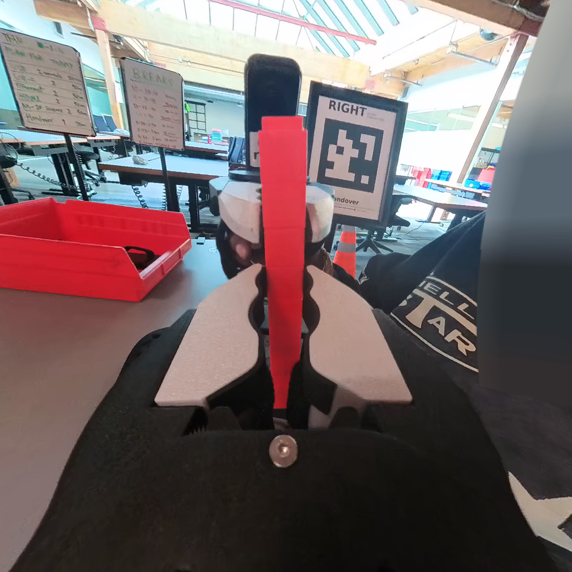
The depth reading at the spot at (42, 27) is 439.7 cm.
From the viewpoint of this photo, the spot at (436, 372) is 7.0 cm away.
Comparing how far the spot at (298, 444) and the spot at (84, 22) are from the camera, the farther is the spot at (84, 22).
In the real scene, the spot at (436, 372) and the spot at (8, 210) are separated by 67.5 cm, point to point.
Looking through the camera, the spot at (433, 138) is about 489.9 cm away.
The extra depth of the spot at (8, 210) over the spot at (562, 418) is 27.1 cm.
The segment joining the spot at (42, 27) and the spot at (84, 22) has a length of 75.4 cm.
